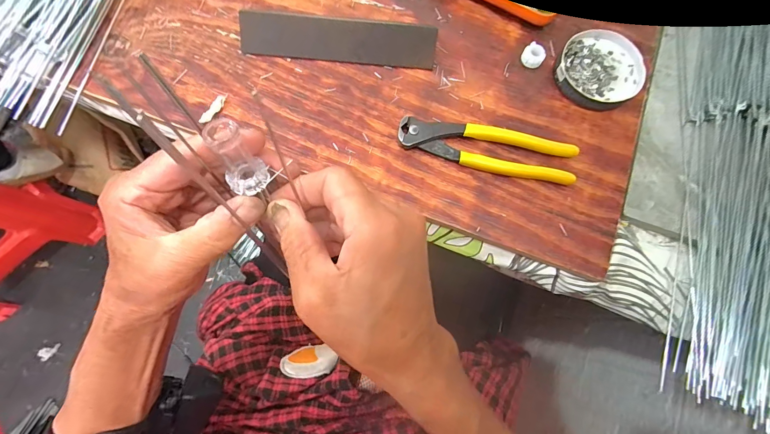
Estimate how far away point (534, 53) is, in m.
0.347
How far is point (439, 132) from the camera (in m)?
0.323
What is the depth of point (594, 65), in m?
0.343
